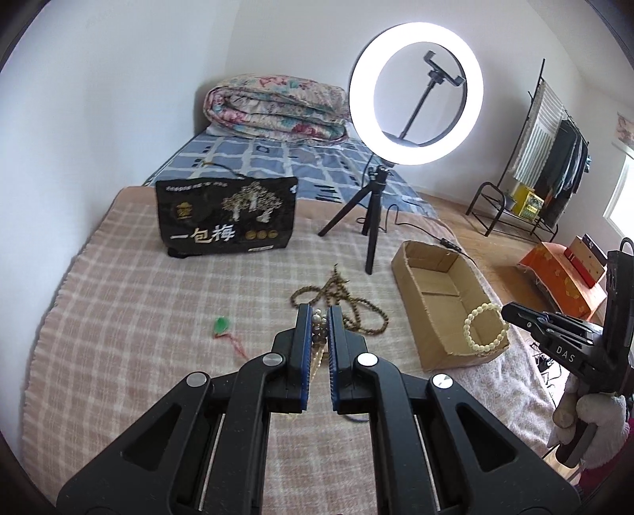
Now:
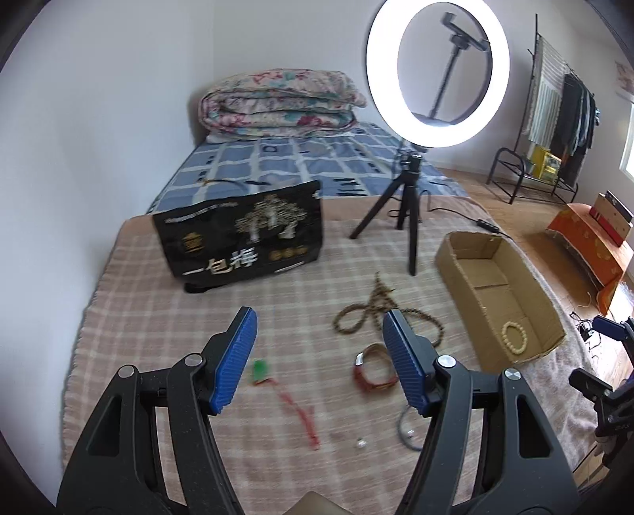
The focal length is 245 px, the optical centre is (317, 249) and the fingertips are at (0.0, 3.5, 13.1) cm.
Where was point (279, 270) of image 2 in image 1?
[251, 249]
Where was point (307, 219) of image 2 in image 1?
[282, 208]
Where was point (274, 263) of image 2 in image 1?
[248, 242]
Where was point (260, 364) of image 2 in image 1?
[221, 321]
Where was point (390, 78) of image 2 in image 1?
[367, 101]
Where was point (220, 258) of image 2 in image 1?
[204, 229]
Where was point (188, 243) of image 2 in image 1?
[180, 211]
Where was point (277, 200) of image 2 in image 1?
[259, 188]
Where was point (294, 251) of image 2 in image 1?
[266, 234]
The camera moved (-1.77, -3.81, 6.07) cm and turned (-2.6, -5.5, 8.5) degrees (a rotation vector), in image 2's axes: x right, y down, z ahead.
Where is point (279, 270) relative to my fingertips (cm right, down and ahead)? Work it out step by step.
In image 1: (251, 249)
Lens distortion: small
Without the rotation = (251, 249) rotated by (2.6, 5.5, -8.5) degrees = (275, 246)
Shift in y = 246 - 270 = -24 px
Pixels from centre = 246 - 249 = -3 px
Depth = (focal length * move down - pixels from centre * move ahead) / shift = (245 * (-3.81) - (-3) * 6.07) / (-24) = (-933.45 - (-18.21)) / (-24) = -915.24 / (-24) = 38.1 cm
Right of the camera = (x - centre x) * depth / focal length = (279 - 317) * 38.1 / 245 = -5.9 cm
Down from the camera = (y - centre y) * depth / focal length = (270 - 249) * 38.1 / 245 = 3.3 cm
From the fingertips = (right, down, depth) - fingertips = (-5.9, 3.3, 38.1) - (0.0, 3.5, 13.1) = (-5.9, -0.2, 25.0) cm
Would the fingertips close on that exact spot? no
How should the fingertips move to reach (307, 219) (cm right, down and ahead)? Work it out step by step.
In image 1: (282, 208)
Lens distortion: small
Without the rotation = (282, 208) rotated by (2.6, 5.5, -8.5) degrees = (299, 201)
Shift in y = 201 - 219 = -18 px
Pixels from centre = 201 - 249 = -48 px
Depth = (focal length * move down - pixels from centre * move ahead) / shift = (245 * (-3.81) - (-48) * 6.07) / (-18) = (-933.45 - (-291.36)) / (-18) = -642.09 / (-18) = 35.7 cm
Right of the camera = (x - centre x) * depth / focal length = (307 - 317) * 35.7 / 245 = -1.5 cm
Down from the camera = (y - centre y) * depth / focal length = (219 - 249) * 35.7 / 245 = -4.4 cm
From the fingertips = (right, down, depth) - fingertips = (-1.5, -4.4, 35.7) - (0.0, 3.5, 13.1) = (-1.5, -7.9, 22.6) cm
Would the fingertips close on that exact spot? no
